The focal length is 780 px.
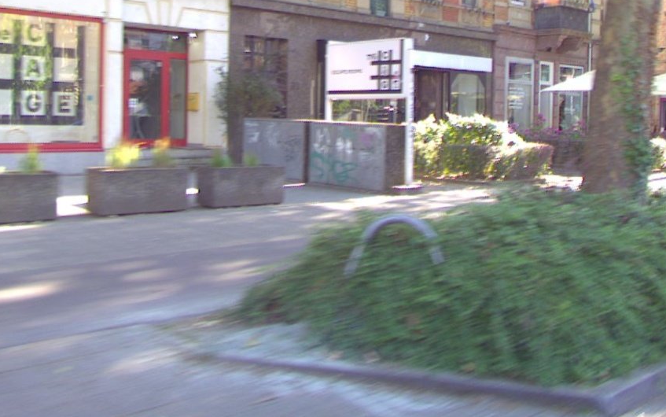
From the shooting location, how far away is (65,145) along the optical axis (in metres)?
16.0

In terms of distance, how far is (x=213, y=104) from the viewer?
18855 millimetres

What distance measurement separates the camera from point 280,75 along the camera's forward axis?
20.7 metres

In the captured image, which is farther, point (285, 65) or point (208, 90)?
point (285, 65)

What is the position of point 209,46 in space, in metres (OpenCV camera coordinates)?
(-3.01, -3.80, 18.65)

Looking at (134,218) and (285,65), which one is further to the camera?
(285,65)

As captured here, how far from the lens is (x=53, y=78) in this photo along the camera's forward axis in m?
16.5

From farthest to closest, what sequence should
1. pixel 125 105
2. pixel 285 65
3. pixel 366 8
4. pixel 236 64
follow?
pixel 366 8 > pixel 285 65 > pixel 236 64 > pixel 125 105

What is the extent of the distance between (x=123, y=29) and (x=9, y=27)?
3.29m

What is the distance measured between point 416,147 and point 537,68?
42.1 ft

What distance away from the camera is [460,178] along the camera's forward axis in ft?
55.8

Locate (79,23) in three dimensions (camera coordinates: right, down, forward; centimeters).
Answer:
(-558, -389, 1653)

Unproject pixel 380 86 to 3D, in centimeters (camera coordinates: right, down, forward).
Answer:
(92, -228, 1517)

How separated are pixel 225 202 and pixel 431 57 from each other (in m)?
13.8

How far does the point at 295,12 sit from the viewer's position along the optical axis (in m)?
20.5

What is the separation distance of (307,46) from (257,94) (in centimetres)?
356

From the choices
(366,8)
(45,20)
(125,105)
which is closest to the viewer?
(45,20)

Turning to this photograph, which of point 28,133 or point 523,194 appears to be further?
point 28,133

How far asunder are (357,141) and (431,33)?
1073 centimetres

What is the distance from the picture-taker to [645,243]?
593 centimetres

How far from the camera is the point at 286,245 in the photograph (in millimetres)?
8349

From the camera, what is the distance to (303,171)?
16227 mm

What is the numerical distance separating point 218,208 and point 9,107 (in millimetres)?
7379
